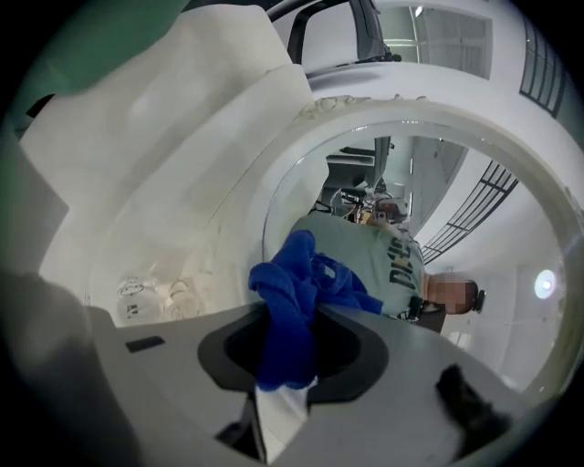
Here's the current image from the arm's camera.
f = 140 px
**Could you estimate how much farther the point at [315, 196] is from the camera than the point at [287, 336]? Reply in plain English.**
Close to 0.659m.

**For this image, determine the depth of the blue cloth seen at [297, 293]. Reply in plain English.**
Its depth is about 0.094m.

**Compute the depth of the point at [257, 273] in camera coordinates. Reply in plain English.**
Its depth is about 0.095m.

